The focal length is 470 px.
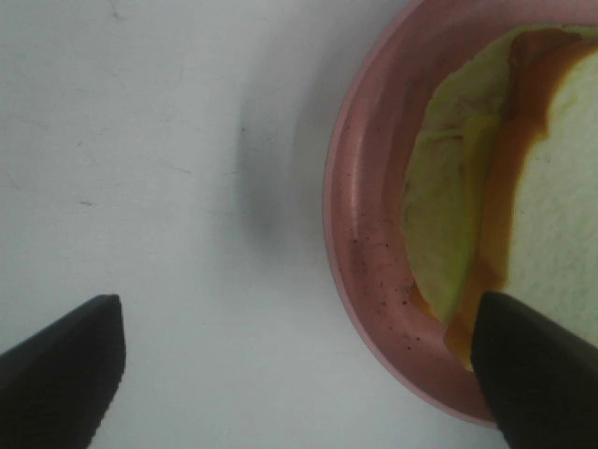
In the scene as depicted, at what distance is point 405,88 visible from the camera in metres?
0.204

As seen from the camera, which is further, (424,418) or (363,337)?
(424,418)

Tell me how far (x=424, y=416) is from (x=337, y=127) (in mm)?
151

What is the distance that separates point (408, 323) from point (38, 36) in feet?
0.661

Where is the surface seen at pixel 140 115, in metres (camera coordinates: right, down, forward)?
(-0.067, -0.038, 0.199)

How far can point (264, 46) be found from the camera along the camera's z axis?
0.657 feet

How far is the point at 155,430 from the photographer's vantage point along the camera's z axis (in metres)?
0.223

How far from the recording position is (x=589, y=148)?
0.169 metres

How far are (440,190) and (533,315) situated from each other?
0.301ft

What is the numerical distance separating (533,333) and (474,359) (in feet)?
0.098

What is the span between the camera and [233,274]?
214mm

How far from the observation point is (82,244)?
20.5 centimetres

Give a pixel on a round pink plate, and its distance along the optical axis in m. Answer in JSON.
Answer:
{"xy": [360, 253], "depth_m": 0.213}

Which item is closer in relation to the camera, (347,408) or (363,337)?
(363,337)

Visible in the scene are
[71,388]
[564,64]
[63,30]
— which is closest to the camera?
[71,388]

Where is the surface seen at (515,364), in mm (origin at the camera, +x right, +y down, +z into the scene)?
(47, 34, 102)

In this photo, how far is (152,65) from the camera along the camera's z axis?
0.197 m

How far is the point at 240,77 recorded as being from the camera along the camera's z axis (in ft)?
0.660

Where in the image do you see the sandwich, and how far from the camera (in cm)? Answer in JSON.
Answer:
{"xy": [556, 196], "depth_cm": 16.8}
